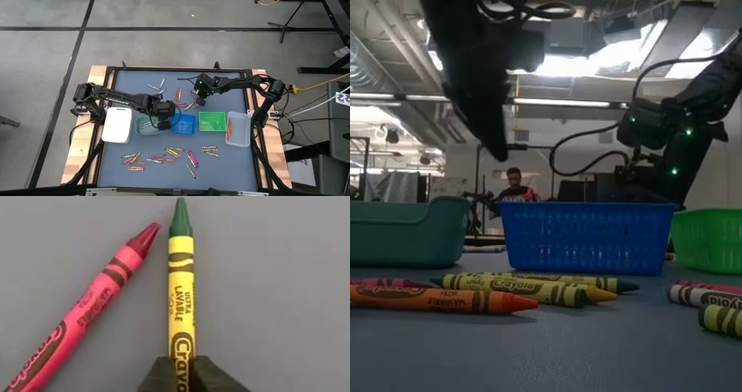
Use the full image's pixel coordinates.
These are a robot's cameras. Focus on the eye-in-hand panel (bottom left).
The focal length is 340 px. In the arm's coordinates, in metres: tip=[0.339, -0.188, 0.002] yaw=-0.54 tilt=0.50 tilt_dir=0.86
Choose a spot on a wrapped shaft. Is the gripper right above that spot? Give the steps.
Wrapped shaft: pixel (181, 359)
Where the gripper would land: (181, 378)
Error right in the picture ≈ -0.001 m
Error up in the picture ≈ 0.005 m
Picture right, in the arm's axes = (cos(yaw), sin(yaw)) = (cos(-0.54), sin(-0.54)) = (0.858, -0.514)
Picture up, in the arm's axes = (-sin(yaw), cos(yaw)) = (0.514, 0.858)
Move = error right × picture right + error up × picture up = -0.001 × (0.858, -0.514) + 0.005 × (0.514, 0.858) = (0.002, 0.005) m
Goal = tip + move = (0.339, -0.188) + (0.002, 0.005) = (0.341, -0.183) m
Distance to move = √(0.002² + 0.005²) = 0.005 m
Lined up (within 0.02 m)? 0.005 < 0.02, so yes
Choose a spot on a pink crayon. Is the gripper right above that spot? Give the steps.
Pink crayon: pixel (64, 342)
Where the gripper would land: (181, 378)
Error right in the picture ≈ -0.037 m
Error up in the picture ≈ 0.011 m
Picture right, in the arm's axes = (cos(yaw), sin(yaw)) = (cos(-0.54), sin(-0.54)) = (0.858, -0.514)
Picture up, in the arm's axes = (-sin(yaw), cos(yaw)) = (0.514, 0.858)
Move = error right × picture right + error up × picture up = -0.037 × (0.858, -0.514) + 0.011 × (0.514, 0.858) = (-0.026, 0.028) m
Goal = tip + move = (0.339, -0.188) + (-0.026, 0.028) = (0.313, -0.160) m
Distance to move = √((-0.026)² + 0.028²) = 0.038 m
Lined up (within 0.02 m)? 0.038 ≥ 0.02, so no
